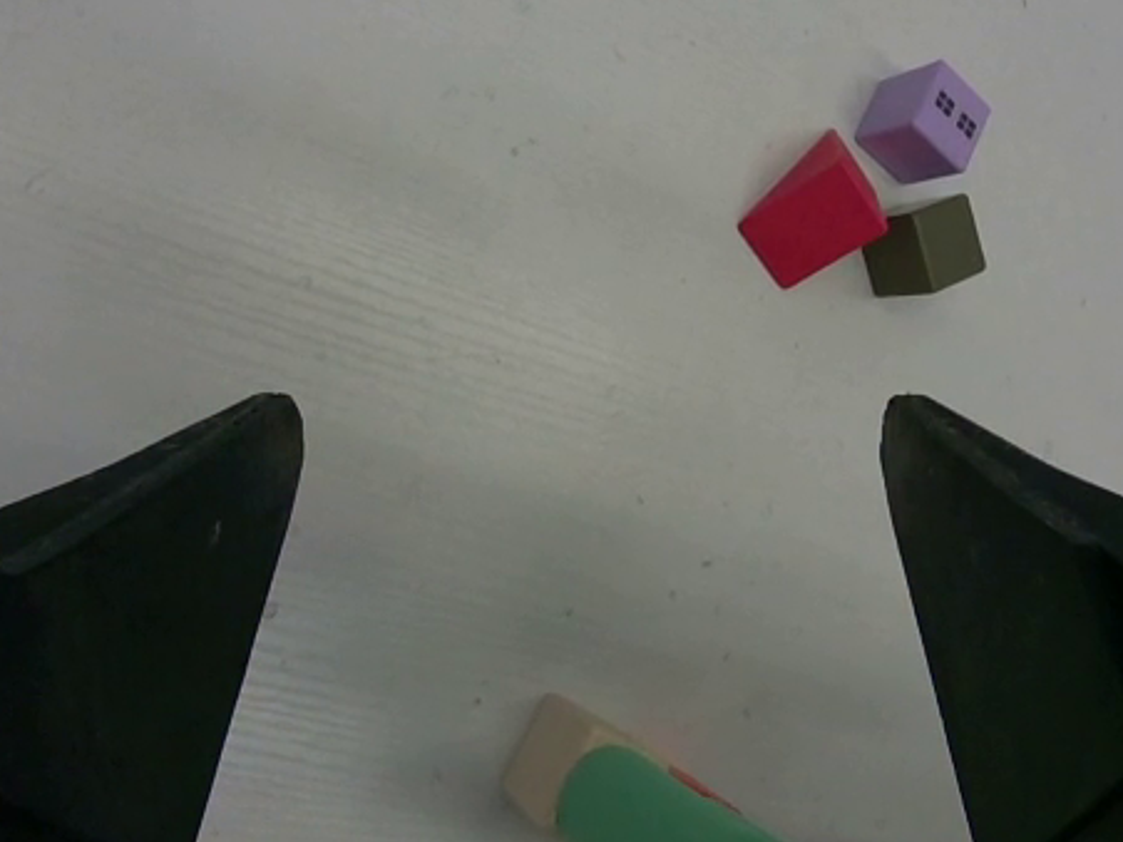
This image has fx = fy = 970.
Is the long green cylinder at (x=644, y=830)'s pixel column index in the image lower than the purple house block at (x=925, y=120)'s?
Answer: Yes.
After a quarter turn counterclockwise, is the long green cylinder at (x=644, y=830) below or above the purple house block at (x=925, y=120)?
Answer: Below.
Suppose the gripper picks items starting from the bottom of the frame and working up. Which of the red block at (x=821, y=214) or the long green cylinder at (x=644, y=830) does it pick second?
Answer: The red block.
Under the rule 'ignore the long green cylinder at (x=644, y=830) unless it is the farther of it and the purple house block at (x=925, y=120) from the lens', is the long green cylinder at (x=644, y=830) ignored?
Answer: Yes.
